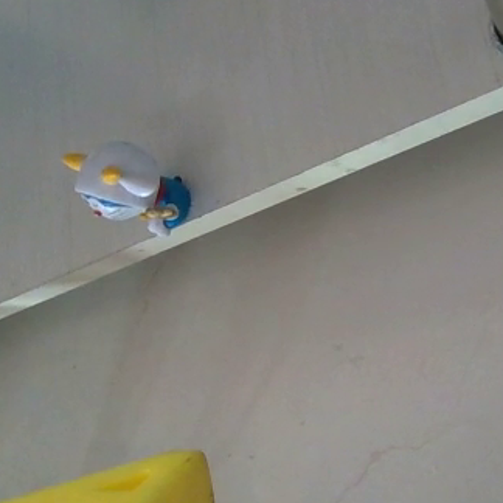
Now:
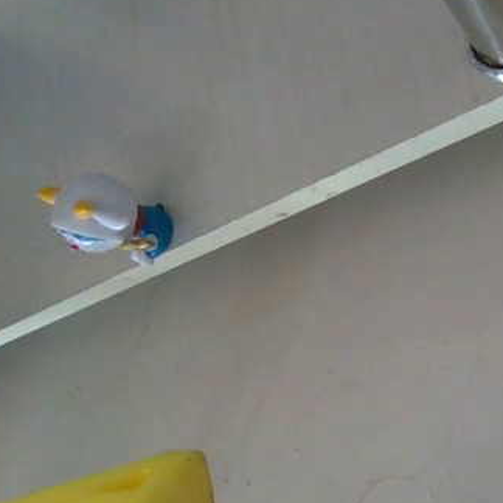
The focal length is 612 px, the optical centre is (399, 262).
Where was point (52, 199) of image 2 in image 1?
[77, 165]
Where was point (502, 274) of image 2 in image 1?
out of view
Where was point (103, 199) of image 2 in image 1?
[129, 166]
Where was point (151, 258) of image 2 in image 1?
[168, 229]
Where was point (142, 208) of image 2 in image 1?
[163, 179]
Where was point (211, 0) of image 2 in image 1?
out of view
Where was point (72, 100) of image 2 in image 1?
[84, 75]
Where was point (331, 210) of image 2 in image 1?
[339, 191]
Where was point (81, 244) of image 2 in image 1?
[105, 210]
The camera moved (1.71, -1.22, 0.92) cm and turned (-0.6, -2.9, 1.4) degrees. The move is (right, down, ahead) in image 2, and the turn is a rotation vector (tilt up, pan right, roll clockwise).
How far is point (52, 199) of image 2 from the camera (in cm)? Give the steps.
Same point in image 1: (77, 165)
Lens distortion: small
Corrected for the turn = (77, 165) rotated by (0.6, 2.9, -1.4) degrees = (113, 168)
Shift in x = 113 - 52 = 61 px
Pixels from centre = 113 - 399 = -286 px
Depth = (focal length * move right - pixels from centre * move ahead) / shift = (612 * 1.71 - (-286) * 0.92) / 61 = (1046.52 - (-263.12)) / 61 = 1309.64 / 61 = 21.5 cm
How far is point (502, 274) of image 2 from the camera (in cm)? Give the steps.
Same point in image 1: out of view, so can't triangulate
Depth ~ 24.2 cm
